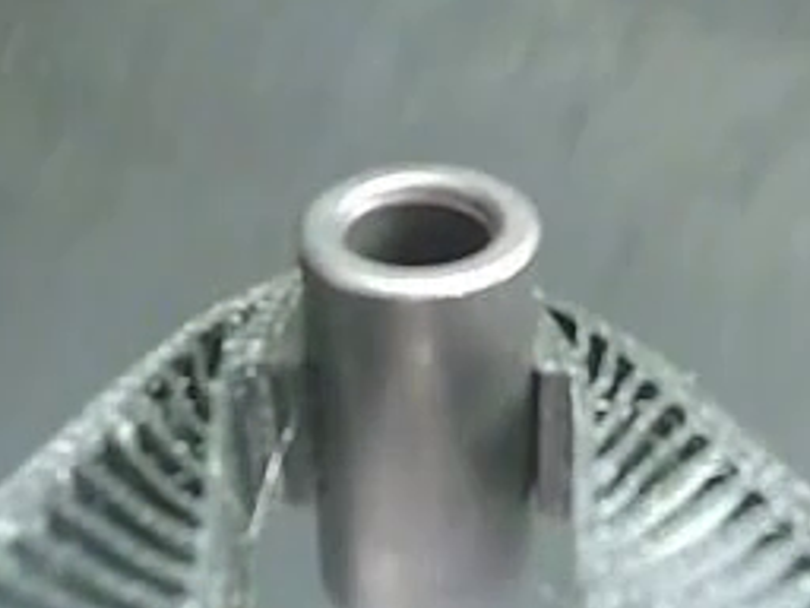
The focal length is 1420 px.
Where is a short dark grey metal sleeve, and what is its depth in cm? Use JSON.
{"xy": [419, 425], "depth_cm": 11.6}
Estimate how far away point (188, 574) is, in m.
0.09
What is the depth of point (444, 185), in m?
0.12
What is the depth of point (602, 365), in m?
0.12
